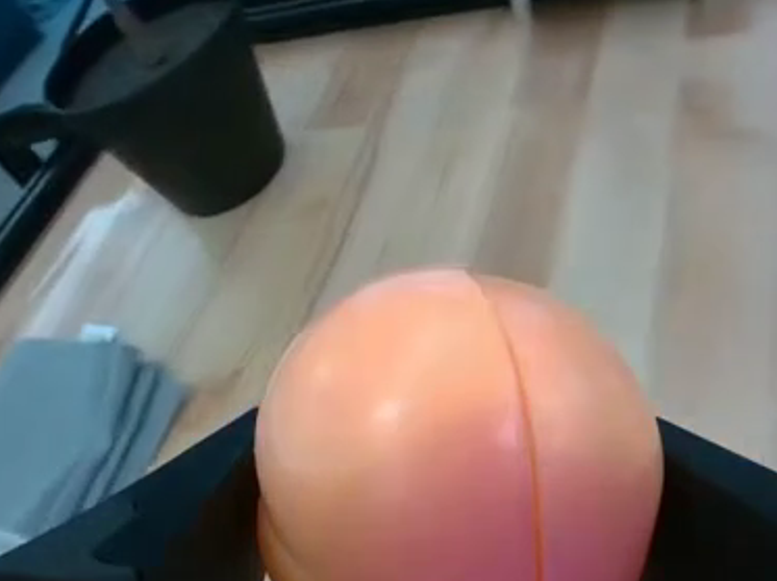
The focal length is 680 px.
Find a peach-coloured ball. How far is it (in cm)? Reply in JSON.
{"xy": [459, 444], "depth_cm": 7.3}
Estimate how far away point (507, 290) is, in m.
0.087
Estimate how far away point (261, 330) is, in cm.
34.5
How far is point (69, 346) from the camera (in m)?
0.360
